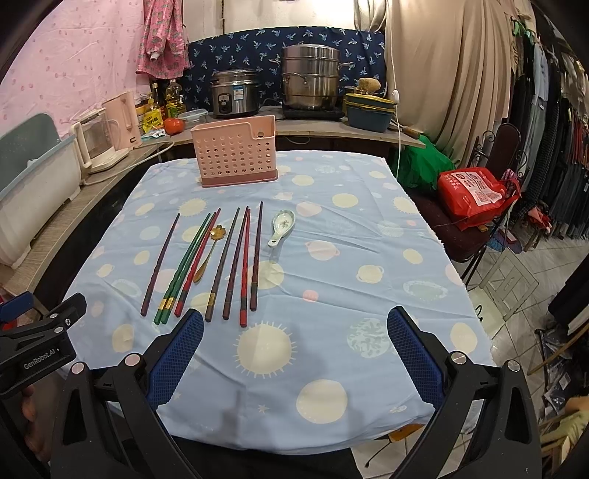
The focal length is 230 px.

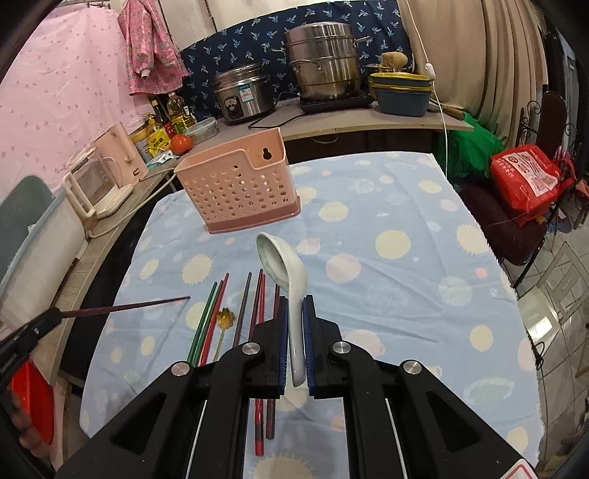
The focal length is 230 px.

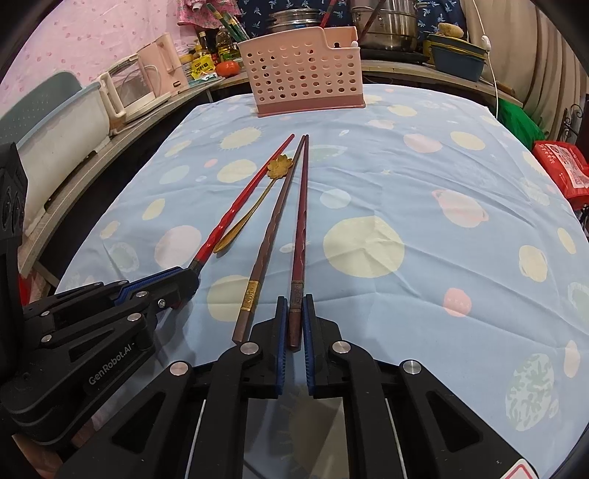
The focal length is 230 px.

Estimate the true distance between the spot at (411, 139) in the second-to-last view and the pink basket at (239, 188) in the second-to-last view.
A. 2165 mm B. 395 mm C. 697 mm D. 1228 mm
C.

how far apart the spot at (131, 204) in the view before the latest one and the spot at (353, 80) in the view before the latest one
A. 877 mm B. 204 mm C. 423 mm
A.

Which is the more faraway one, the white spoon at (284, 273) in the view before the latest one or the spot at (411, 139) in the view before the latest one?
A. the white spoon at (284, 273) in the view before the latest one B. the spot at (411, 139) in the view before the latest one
B.

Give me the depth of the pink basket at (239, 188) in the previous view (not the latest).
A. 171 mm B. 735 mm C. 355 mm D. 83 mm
C.

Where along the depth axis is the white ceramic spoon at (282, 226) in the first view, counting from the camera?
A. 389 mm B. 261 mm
A.

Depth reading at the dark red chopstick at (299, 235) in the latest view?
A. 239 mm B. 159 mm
B.

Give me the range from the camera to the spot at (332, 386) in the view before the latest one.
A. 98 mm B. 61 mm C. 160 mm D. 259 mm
B.

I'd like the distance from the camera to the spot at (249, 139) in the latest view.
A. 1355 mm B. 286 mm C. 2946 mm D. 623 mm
B.

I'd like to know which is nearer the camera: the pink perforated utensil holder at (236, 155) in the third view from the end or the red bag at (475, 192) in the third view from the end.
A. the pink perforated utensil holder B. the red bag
A.

